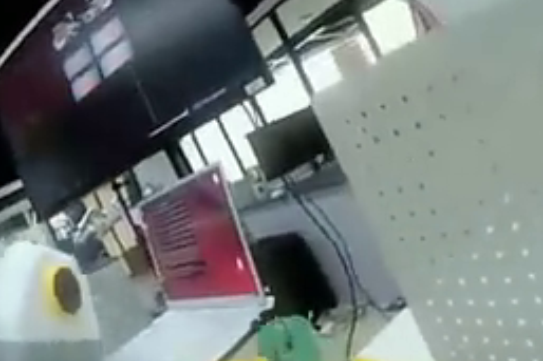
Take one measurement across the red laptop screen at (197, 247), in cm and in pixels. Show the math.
True size ≈ 22.8 cm
Endpoints: (176, 184), (215, 300)
Size in the image = √((215 - 176)² + (300 - 184)²) = 122 px
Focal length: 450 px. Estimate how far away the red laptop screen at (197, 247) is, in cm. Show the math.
Distance = focal length × true size / size in the image = 450 × 22.8 / 122 = 84.1 cm
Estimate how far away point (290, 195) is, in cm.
275.6
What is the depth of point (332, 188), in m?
2.470
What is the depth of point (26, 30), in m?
0.735
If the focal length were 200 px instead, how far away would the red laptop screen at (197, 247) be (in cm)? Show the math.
Distance = focal length × true size / size in the image = 200 × 22.8 / 122 = 37.4 cm
